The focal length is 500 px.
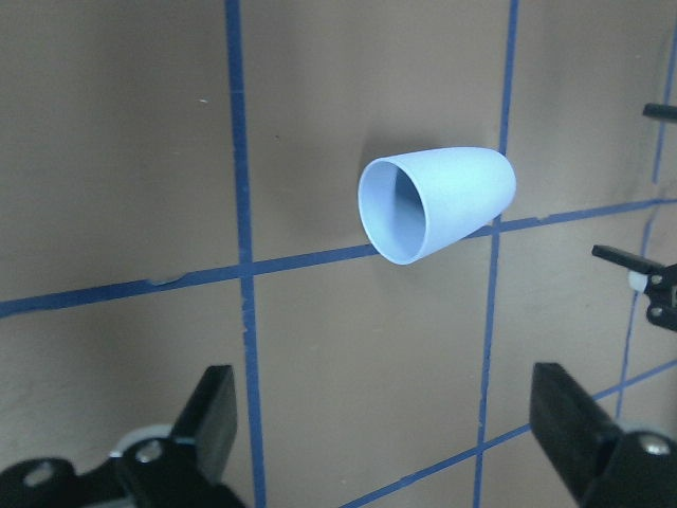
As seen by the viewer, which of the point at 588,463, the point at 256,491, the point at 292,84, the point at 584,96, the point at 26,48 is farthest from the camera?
the point at 584,96

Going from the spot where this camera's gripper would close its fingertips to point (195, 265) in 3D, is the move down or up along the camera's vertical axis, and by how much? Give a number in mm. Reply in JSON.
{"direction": "up", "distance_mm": 30}

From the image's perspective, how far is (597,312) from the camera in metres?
0.570

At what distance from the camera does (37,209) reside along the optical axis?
28.5cm

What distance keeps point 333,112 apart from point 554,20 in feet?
0.774

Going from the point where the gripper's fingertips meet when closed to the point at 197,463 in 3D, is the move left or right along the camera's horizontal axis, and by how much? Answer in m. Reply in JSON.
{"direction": "left", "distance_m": 0.044}

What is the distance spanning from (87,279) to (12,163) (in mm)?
78

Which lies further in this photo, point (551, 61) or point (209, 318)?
point (551, 61)

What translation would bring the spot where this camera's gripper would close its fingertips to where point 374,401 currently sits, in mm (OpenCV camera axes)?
(13, 94, 280)

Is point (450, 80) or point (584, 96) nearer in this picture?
point (450, 80)

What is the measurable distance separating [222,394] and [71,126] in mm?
228

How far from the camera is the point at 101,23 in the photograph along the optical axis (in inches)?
11.06

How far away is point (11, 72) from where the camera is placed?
266mm

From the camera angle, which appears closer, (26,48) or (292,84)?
(26,48)

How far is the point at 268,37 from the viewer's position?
0.327 metres

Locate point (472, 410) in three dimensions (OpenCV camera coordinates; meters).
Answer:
(0.127, 0.161, 0.504)

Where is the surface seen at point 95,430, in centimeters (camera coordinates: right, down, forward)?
(-16.7, 11.8, 32.7)

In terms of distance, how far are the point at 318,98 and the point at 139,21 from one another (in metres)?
0.123

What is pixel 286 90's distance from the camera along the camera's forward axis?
1.114 feet

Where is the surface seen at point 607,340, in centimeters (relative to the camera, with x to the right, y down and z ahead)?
(31.2, 10.6, 59.3)

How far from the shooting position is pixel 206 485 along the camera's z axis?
0.267ft

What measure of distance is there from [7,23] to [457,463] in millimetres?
514

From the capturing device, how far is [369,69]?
36.6 cm

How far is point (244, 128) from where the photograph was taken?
0.332 metres

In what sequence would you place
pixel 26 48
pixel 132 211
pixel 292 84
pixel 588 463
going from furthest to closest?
1. pixel 292 84
2. pixel 132 211
3. pixel 26 48
4. pixel 588 463

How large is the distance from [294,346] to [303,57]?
21.3cm

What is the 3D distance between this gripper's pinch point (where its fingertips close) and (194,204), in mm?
214
